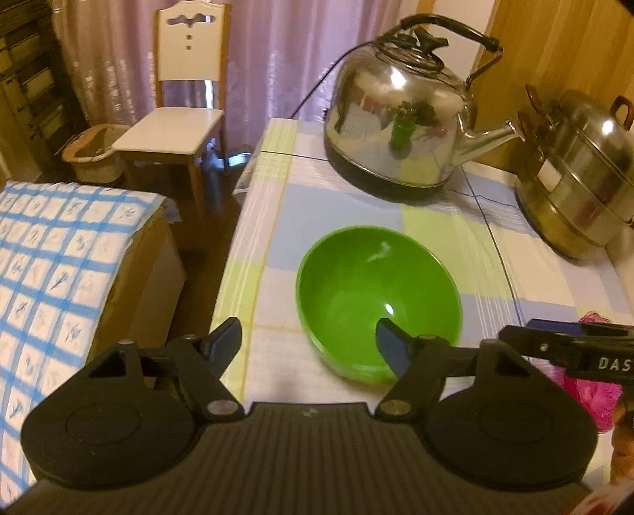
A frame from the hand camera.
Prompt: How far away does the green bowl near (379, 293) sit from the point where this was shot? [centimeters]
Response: Roughly 30.1 cm

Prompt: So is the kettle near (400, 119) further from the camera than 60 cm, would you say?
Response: No

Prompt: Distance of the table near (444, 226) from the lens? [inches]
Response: Roughly 16.4 in

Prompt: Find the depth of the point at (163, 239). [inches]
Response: Roughly 33.2 in

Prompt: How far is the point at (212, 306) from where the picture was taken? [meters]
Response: Roughly 1.080 m

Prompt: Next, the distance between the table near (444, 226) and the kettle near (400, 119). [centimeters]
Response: Roughly 17.5 cm

